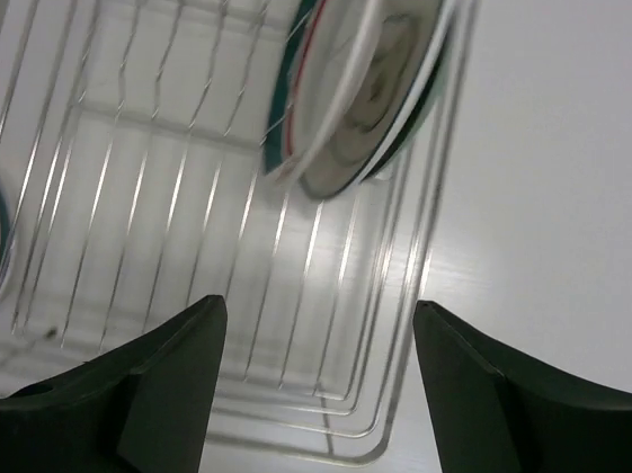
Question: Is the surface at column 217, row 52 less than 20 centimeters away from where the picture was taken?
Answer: no

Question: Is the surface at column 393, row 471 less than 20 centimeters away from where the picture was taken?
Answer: no

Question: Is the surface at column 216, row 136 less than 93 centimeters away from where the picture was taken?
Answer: yes

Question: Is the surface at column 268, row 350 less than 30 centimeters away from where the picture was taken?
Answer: no

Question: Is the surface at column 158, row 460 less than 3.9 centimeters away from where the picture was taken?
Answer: no

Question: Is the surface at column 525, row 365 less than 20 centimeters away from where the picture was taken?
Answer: yes

